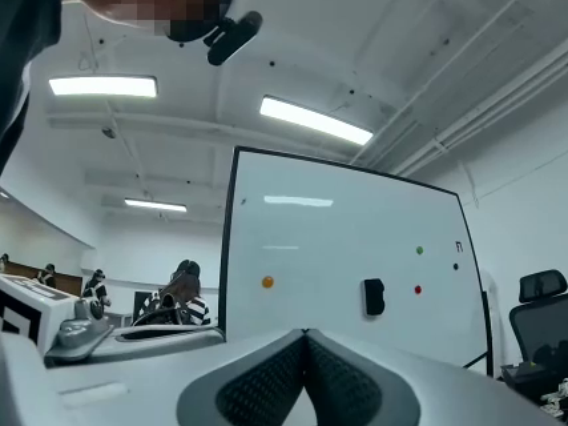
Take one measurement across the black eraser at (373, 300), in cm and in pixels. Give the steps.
Real span ~ 12.1 cm
Edges: (373, 278), (373, 316)
Span in the image = 316 - 278 = 38 px
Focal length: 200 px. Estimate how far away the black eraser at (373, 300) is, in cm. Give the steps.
Distance from the camera = focal length * real span / span in the image = 200 * 12.1 / 38 = 63.7 cm
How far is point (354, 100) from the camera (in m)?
2.55
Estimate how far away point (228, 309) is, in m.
0.50
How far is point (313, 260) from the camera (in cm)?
62.6
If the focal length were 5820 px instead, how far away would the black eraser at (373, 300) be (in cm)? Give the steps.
Distance from the camera = focal length * real span / span in the image = 5820 * 12.1 / 38 = 1853.2 cm
